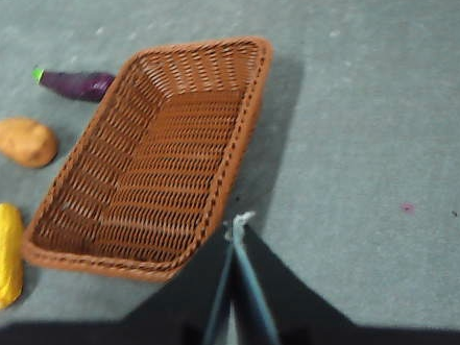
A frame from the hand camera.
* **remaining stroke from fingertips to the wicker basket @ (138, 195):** 0.33 m
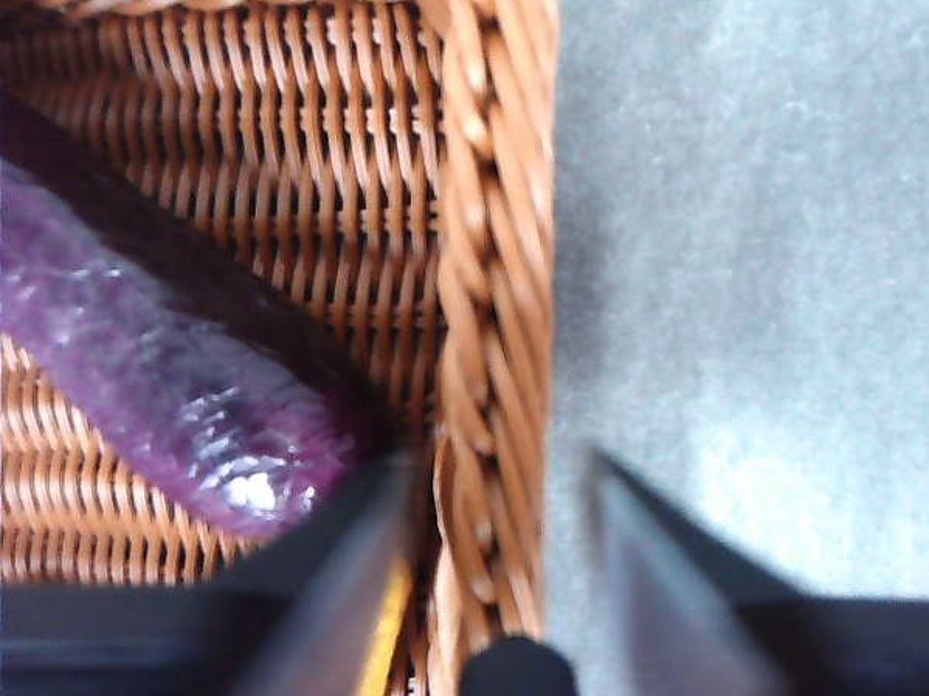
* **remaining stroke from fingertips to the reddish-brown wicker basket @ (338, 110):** 0.05 m
